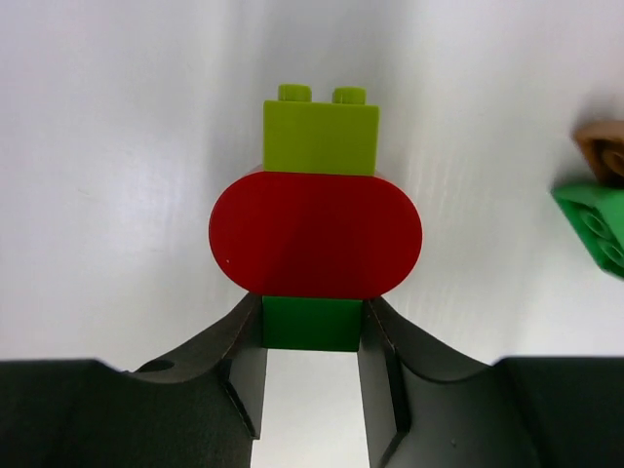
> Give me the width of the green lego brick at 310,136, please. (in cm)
Approximately 1.9 centimetres
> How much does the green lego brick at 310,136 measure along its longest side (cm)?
Approximately 3.0 centimetres
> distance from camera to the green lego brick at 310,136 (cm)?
Approximately 10.5 centimetres
